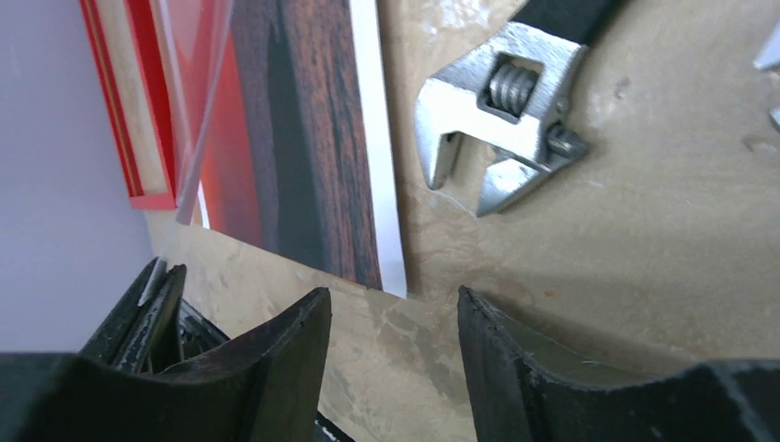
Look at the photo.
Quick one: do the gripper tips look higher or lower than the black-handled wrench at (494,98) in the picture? lower
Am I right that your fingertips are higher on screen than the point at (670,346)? yes
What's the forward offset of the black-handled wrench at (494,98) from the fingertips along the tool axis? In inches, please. about 0.9 in
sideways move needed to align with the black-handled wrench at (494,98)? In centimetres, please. right: 3.0 cm
